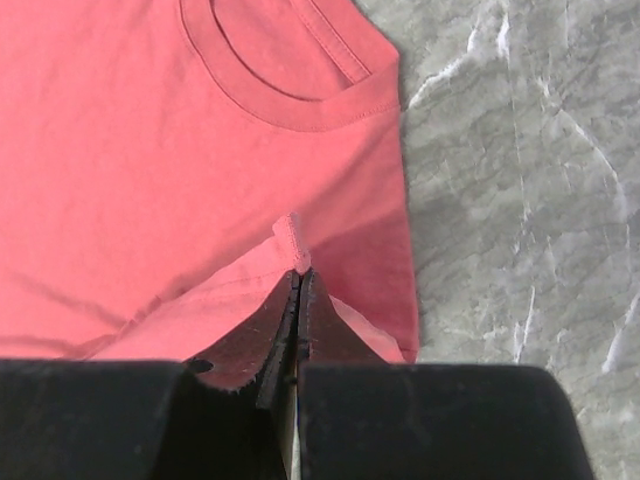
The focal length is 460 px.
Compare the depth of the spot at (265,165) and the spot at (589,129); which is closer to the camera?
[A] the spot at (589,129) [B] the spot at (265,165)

A

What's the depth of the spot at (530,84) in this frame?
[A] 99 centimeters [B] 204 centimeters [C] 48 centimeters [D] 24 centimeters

D

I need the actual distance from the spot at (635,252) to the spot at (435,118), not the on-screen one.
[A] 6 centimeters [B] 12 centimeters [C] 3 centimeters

B

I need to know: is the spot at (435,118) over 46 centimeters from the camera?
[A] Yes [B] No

B

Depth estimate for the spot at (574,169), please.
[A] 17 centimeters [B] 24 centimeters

B

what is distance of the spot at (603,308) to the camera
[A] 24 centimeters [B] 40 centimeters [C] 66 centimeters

A

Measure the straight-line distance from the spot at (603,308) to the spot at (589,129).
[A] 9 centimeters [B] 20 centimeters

A

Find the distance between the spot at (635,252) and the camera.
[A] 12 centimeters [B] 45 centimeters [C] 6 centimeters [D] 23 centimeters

D

